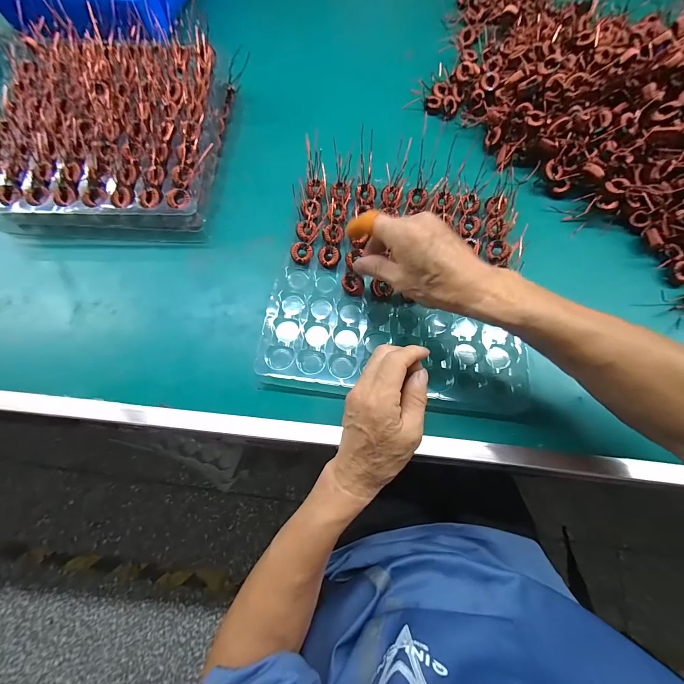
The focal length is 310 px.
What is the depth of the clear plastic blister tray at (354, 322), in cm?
36.4
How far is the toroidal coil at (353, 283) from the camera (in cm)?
35.9
